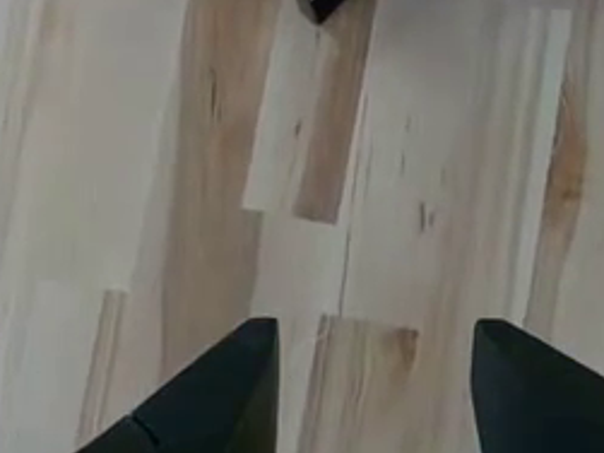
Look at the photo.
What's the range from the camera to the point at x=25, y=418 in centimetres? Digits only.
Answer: 36.0
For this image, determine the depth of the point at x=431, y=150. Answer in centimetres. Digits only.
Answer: 34.9
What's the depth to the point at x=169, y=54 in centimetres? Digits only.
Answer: 36.7
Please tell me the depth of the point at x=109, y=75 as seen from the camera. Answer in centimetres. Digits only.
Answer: 37.0
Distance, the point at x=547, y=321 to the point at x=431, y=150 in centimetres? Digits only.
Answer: 9.0
